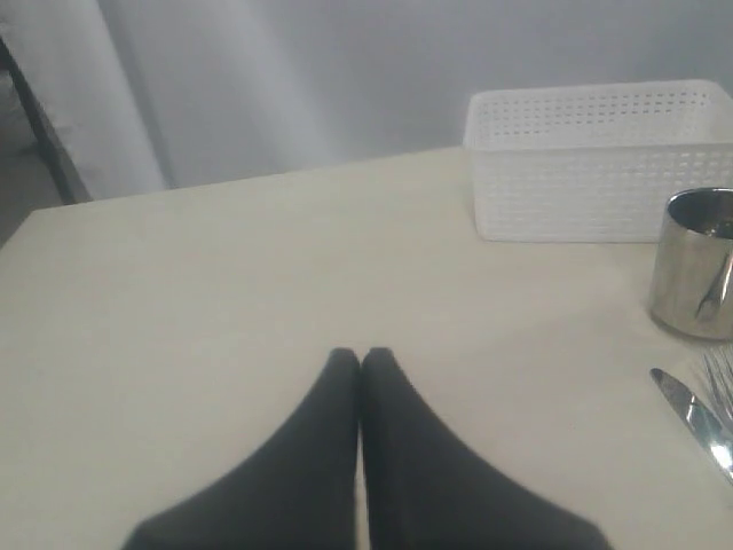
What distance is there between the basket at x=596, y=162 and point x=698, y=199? About 0.080 meters.
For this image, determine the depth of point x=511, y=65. About 0.900 meters.
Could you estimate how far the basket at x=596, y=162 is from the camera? About 0.427 meters.
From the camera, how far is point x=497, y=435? About 0.327 meters.
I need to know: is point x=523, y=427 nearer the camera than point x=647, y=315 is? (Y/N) Y.
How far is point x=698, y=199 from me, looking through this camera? About 0.368 meters.
